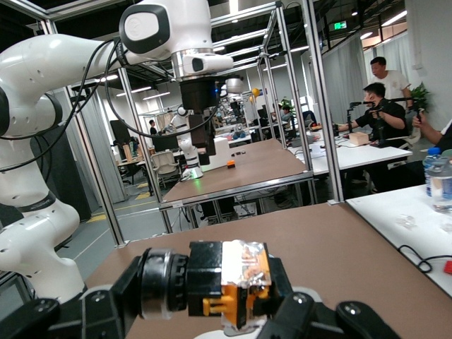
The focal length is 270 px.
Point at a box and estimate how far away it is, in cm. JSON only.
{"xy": [358, 138], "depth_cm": 257.3}
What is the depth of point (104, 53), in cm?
59.3
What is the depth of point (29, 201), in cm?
72.2
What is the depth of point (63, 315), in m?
0.105
